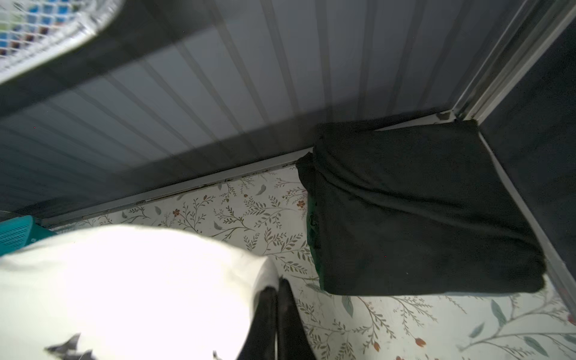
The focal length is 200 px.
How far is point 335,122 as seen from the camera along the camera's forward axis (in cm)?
39.8

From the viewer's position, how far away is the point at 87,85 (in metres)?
0.277

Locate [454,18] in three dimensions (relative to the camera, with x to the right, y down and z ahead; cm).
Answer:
(22.0, -18.2, 25.1)

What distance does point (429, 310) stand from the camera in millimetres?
286

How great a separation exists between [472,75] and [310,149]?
29.7 centimetres

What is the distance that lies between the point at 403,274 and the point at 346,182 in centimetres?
12.7

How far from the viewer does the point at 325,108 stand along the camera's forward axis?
0.362 meters

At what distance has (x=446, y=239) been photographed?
241 mm

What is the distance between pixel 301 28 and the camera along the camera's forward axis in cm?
24.1

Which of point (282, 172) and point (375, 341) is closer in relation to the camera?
point (375, 341)

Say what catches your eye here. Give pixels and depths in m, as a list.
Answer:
- folded black shirt [421,211]: 0.256 m

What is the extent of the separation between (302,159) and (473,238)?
241 millimetres

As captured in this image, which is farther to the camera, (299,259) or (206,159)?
(206,159)

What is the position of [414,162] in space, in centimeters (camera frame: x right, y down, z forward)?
(19.7, -1.8, 29.1)

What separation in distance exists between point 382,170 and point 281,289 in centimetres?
26.3

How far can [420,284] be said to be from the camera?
23.8 cm

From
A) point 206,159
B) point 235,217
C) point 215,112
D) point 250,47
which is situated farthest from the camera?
point 206,159

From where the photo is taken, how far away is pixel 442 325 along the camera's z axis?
27.5cm
